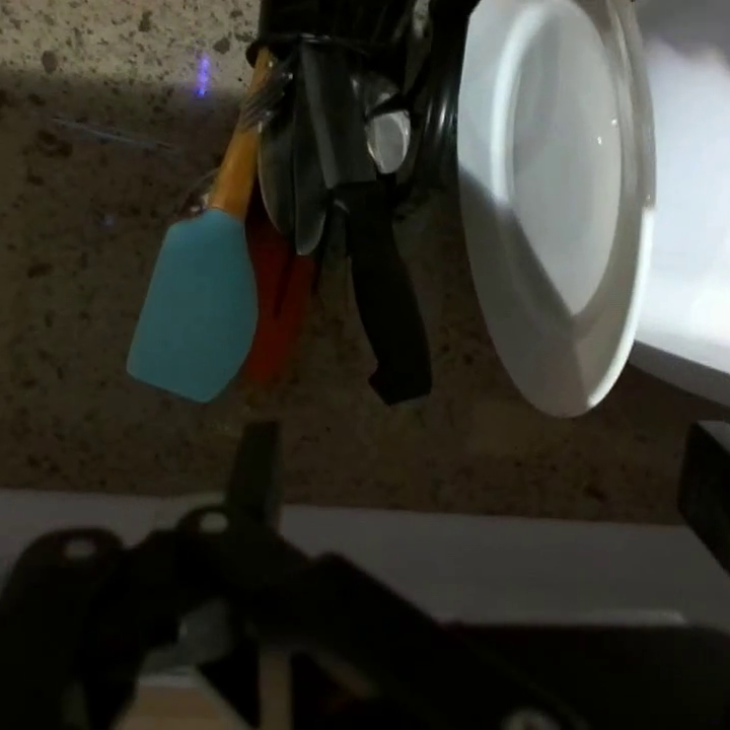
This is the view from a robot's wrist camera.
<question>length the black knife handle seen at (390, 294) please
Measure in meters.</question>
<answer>About 0.11 meters.</answer>
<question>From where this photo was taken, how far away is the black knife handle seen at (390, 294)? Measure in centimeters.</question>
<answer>Maybe 36 centimeters.</answer>
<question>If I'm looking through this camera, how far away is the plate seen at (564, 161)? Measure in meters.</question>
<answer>Estimated at 0.34 meters.</answer>
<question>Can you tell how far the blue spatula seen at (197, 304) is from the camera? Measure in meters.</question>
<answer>Depth: 0.36 meters.</answer>
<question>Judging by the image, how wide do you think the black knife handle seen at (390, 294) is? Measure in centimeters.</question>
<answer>3 centimeters or so.</answer>
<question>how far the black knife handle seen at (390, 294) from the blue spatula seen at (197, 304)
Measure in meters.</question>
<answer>Close to 0.09 meters.</answer>
